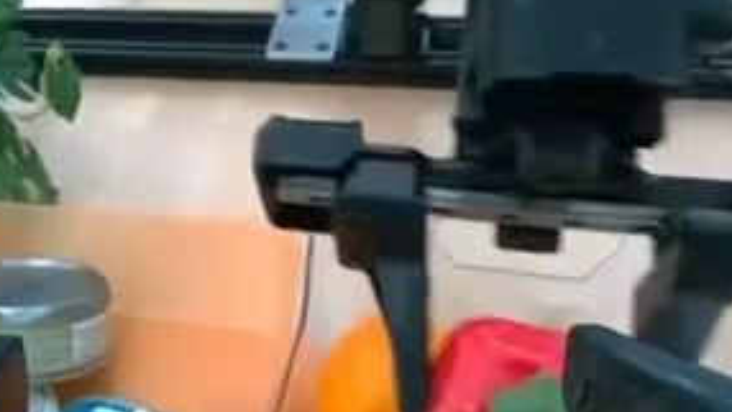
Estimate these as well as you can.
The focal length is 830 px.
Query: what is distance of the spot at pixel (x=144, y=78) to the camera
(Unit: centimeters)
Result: About 62.3 cm.
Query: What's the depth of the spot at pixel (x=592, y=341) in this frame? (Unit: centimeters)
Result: About 10.7 cm.
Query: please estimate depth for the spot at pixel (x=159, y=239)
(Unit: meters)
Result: About 0.404 m.
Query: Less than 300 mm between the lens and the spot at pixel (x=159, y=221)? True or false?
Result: False.
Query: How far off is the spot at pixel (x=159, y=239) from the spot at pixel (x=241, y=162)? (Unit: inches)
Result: About 5.9 in.
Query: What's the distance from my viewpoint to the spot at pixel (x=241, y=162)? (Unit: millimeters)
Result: About 544 mm.
